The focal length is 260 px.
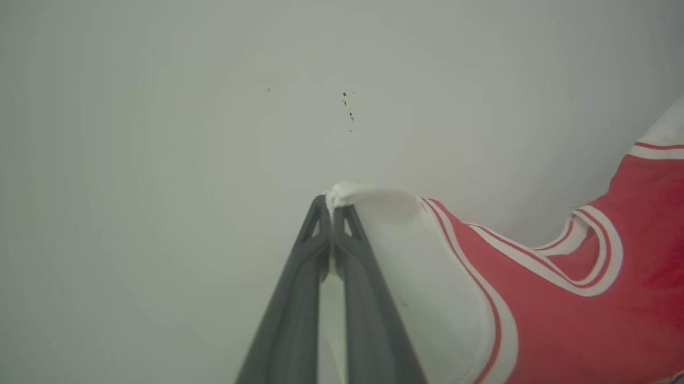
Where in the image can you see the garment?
(561, 320)

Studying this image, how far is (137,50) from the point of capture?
0.30m

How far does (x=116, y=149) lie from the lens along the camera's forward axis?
307 mm

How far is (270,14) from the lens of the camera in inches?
12.47

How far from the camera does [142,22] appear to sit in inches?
11.66

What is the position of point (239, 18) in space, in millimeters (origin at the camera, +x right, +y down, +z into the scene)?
(-121, -202, 312)

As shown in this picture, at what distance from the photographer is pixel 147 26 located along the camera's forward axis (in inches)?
11.64

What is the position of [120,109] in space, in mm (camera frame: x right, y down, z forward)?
(-263, -90, 304)

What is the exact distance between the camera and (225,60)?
0.33m

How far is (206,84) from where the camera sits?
323 mm

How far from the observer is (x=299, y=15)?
1.056 ft
